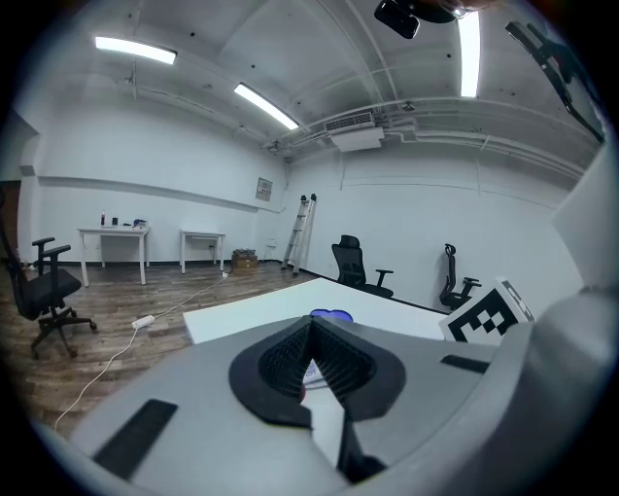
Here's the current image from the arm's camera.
1. camera to pixel x=325, y=243 distance pls
Round it. Reply in plain English.
Along the camera's viewing axis, pixel x=325, y=243 is 3.1 m out.
2. Can you measure pixel x=405, y=145 to pixel x=240, y=246? Round it. Reply in plain English.
The Euclidean distance from pixel x=405, y=145 to pixel x=240, y=246 measures 4.1 m.
3. What distance is pixel x=240, y=246 from the camera at? Round it. Reply in plain English.
Judging by eye, pixel x=240, y=246 is 3.3 m from the camera.
4. Given pixel x=189, y=318 and pixel x=358, y=187, return the one closer to the camera. Reply in plain English.
The nearer to the camera, of pixel x=189, y=318 and pixel x=358, y=187, is pixel x=189, y=318.
5. distance from pixel x=391, y=195 to pixel x=348, y=229? Round it. Reply in plain English.
The vector from pixel x=391, y=195 to pixel x=348, y=229 has a length of 1.0 m.
6. For pixel x=391, y=195 and pixel x=348, y=229, which is farther from the camera? Reply in plain English.
Between pixel x=391, y=195 and pixel x=348, y=229, the one lying at greater depth is pixel x=348, y=229.
